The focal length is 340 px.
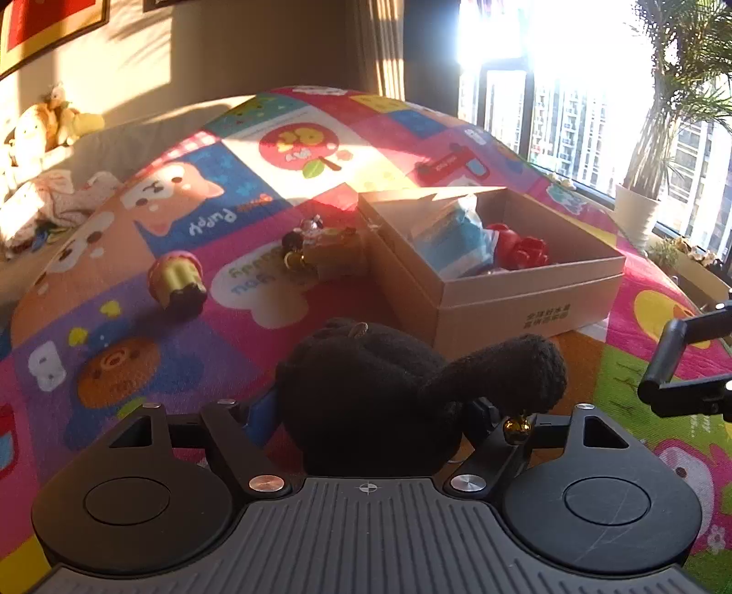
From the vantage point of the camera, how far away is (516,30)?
2045 mm

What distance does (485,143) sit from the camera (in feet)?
2.053

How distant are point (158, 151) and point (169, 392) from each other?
1.101 meters

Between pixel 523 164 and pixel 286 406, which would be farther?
pixel 523 164

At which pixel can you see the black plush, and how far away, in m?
(366,388), 0.119 m

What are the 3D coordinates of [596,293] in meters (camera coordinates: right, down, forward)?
(0.196, -0.007, 0.245)

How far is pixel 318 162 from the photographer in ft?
1.612

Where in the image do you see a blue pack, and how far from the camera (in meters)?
[453, 242], 0.285 meters

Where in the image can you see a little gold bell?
(517, 426)

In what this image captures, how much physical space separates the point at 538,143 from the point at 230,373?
3185 mm

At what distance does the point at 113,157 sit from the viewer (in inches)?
34.70

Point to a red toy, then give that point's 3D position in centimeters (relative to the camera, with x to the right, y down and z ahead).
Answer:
(521, 247), at (14.8, -5.2, 30.3)

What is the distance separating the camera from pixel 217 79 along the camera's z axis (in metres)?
1.072

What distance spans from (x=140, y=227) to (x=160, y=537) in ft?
1.288

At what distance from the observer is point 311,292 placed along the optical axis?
1.028 feet

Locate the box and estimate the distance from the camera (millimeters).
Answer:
(526, 296), 218 millimeters

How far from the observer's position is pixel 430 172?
0.547 m

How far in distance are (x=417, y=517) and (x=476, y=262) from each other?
25.0 cm

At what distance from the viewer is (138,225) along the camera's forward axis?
333 mm

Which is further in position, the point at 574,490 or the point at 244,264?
the point at 244,264

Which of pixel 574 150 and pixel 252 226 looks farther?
pixel 574 150

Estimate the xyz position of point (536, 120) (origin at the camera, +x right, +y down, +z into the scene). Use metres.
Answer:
(1.485, -1.588, 2.431)
